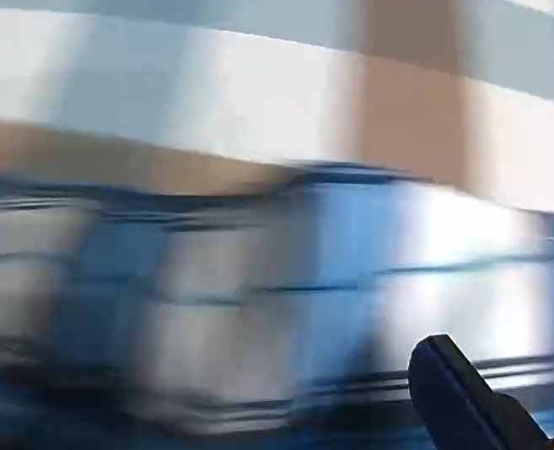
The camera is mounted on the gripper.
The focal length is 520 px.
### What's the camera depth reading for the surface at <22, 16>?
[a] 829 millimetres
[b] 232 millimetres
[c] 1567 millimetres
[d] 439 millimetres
[b]

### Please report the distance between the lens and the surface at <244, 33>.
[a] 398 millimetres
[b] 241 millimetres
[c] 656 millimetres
[b]

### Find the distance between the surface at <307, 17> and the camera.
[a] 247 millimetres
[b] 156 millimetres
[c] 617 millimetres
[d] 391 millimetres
[a]

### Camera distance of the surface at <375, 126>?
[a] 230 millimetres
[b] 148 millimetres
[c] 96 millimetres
[a]

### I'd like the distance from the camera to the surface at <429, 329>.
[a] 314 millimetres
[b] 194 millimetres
[b]

